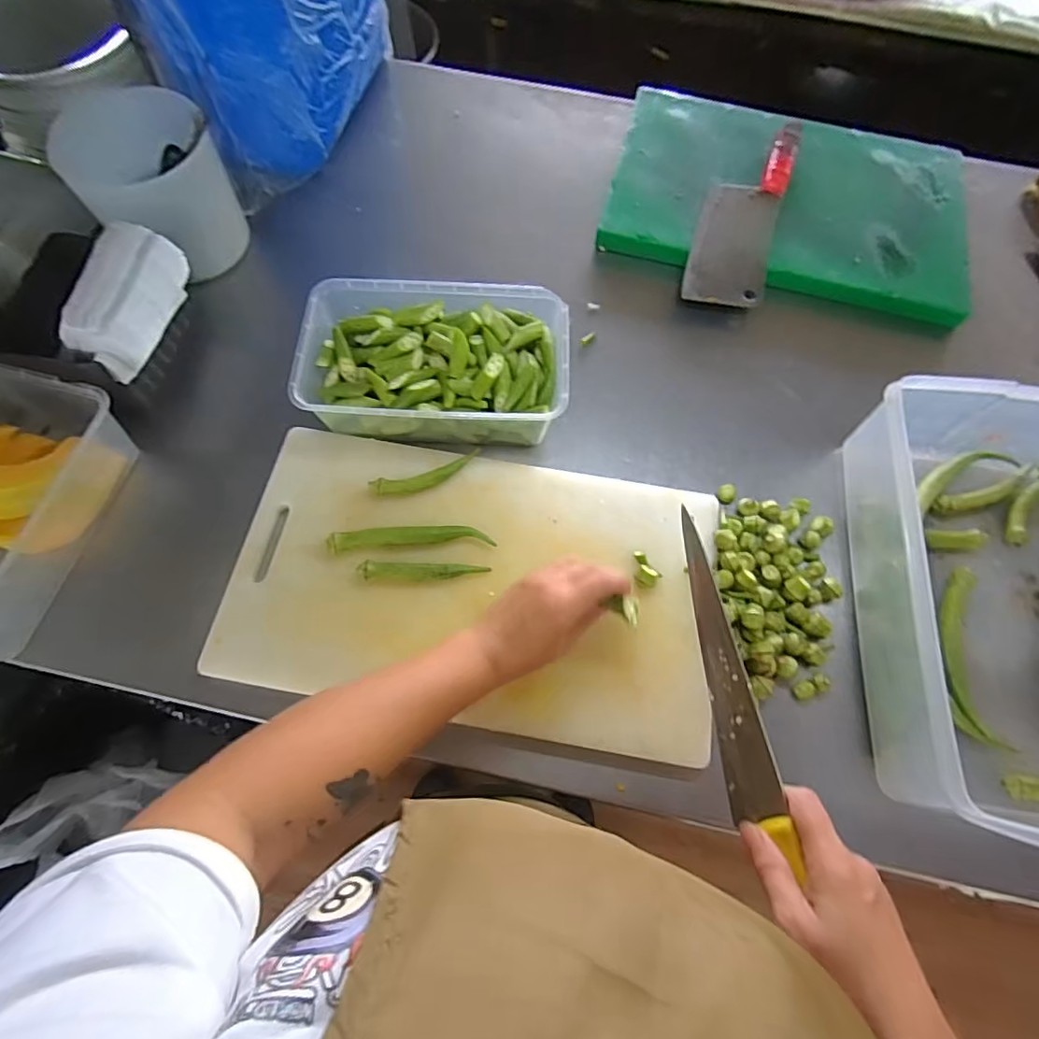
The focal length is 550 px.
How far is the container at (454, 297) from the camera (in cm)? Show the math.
Edge pixels: (293, 355), (569, 367)
Actual span ≈ 27.7 cm
Apparent span = √((569 − 293)² + (367 − 355)²) = 276 px
Depth = focal length × actual span ÷ apparent span = 550 × 27.7 ÷ 276 = 55.2 cm
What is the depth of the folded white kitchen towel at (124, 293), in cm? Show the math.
Edge pixels: (161, 235), (88, 356)
Actual span ≈ 13.4 cm
Apparent span = √((161 − 88)² + (356 − 235)²) = 141 px
Depth = focal length × actual span ÷ apparent span = 550 × 13.4 ÷ 141 = 52.3 cm
